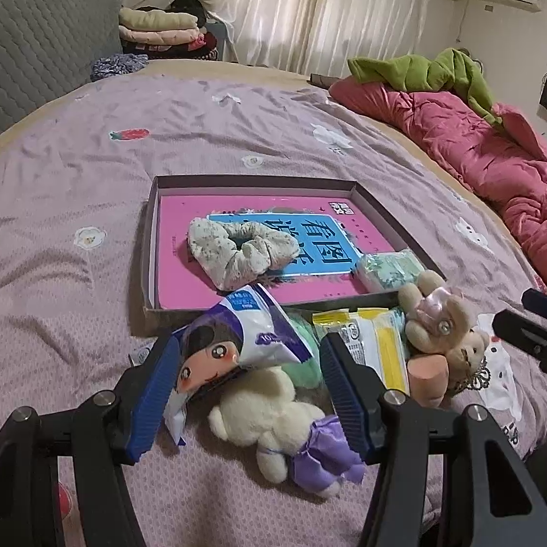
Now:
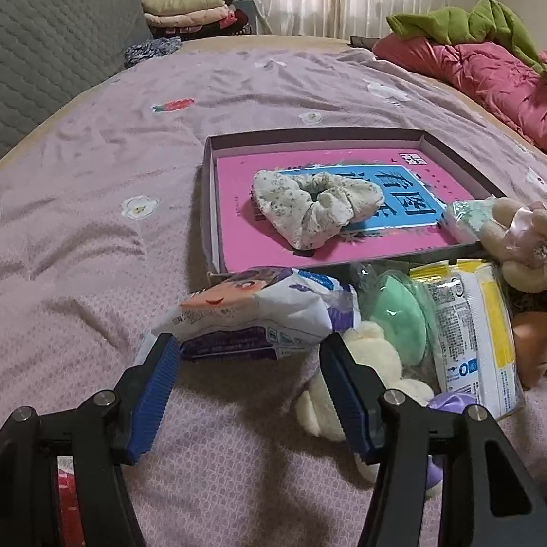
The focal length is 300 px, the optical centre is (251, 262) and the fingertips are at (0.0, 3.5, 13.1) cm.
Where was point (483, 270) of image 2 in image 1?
[382, 318]
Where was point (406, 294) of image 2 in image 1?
[306, 336]
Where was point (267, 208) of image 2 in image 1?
[198, 252]
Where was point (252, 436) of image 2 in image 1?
[175, 440]
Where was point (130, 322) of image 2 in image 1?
[79, 342]
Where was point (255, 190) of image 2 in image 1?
[190, 235]
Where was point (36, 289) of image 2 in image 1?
out of view
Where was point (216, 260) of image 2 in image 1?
[151, 296]
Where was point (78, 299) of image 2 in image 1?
[36, 318]
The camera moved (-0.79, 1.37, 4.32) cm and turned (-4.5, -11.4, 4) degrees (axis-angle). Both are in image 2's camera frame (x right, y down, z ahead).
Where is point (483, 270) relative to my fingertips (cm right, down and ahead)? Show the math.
Same point in image 1: (382, 318)
Lens distortion: too large to triangulate
Estimated depth ≈ 15.8 cm
Right of the camera ≈ 15.6 cm
Down from the camera ≈ 0.6 cm
From the fingertips = (right, down, depth) - fingertips = (15.6, 0.6, 15.8) - (0.0, 3.5, 13.1) = (15.6, -2.9, 2.7) cm
If I closed now, would that point be between the fingertips? no
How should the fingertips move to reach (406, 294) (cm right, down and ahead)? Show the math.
Same point in image 1: (306, 336)
Lens distortion: too large to triangulate
Estimated depth ≈ 15.4 cm
Right of the camera ≈ 8.8 cm
Down from the camera ≈ 1.8 cm
From the fingertips = (right, down, depth) - fingertips = (8.8, 1.8, 15.4) - (0.0, 3.5, 13.1) = (8.8, -1.7, 2.3) cm
If I closed now, would that point be between the fingertips? no
